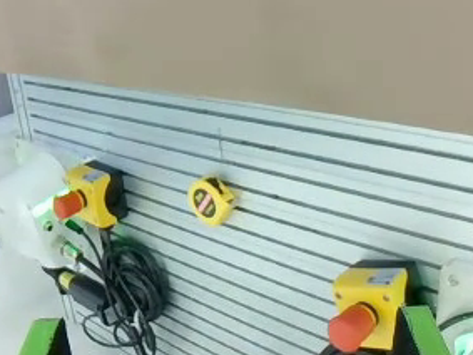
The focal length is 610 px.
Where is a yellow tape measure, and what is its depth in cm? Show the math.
Position in the image: (213, 200)
Edges: (194, 183), (227, 216)
Span in the image = √((227 - 194)² + (216 - 183)²) = 47 px
True span ≈ 5.9 cm
Distance = focal length × true span / span in the image = 610 × 5.9 / 47 = 76.6 cm
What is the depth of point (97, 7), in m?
0.580
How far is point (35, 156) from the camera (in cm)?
101.7
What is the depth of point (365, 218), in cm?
62.1
